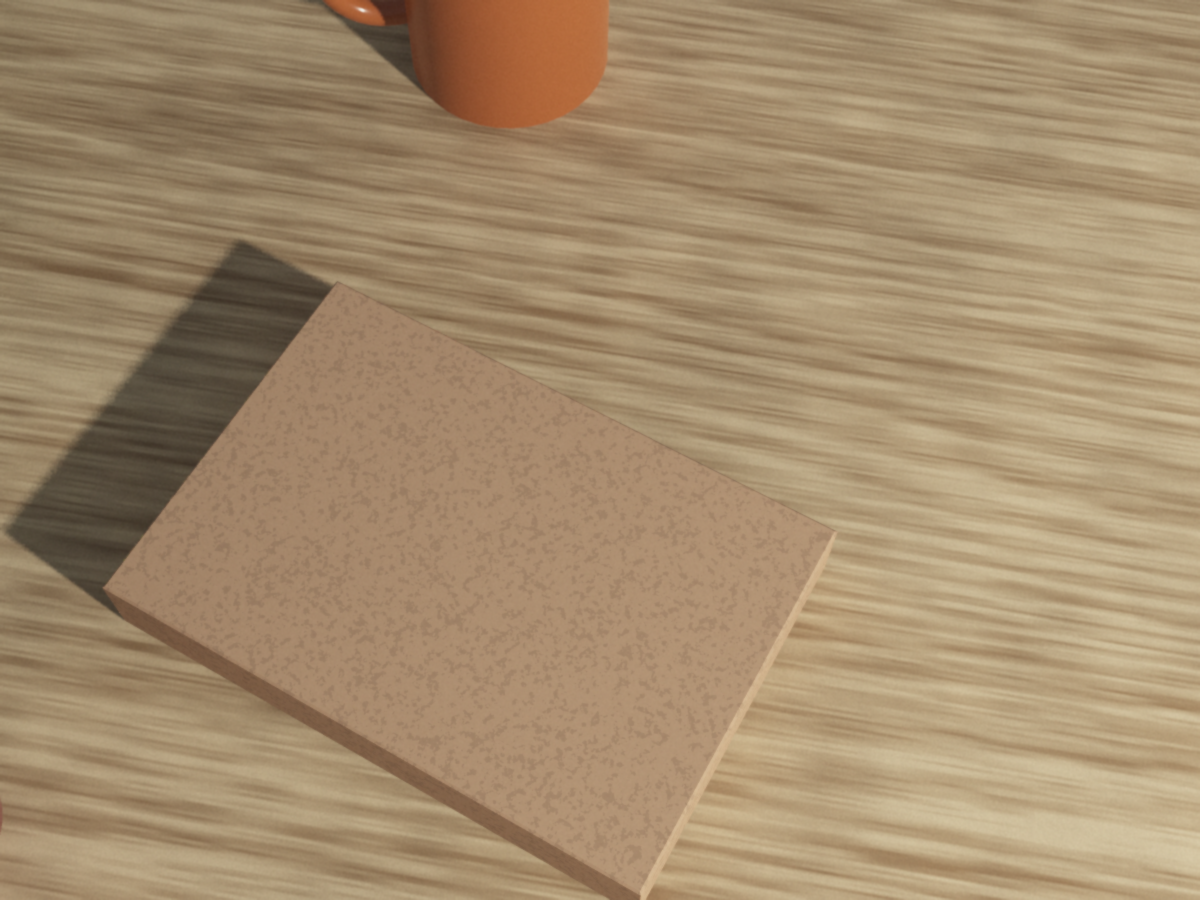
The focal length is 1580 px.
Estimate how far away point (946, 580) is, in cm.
53.5
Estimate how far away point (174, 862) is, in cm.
48.8
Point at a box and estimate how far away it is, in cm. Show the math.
Pixel: (478, 587)
Edge pixels: (214, 441), (739, 724)
Size in pixels = sqrt((739 - 214)^2 + (724 - 441)^2) = 596 px
Physical size: about 19.4 cm
Depth = focal length * physical size / size in pixels = 1580 * 19.4 / 596 = 51.4 cm
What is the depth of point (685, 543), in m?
0.507
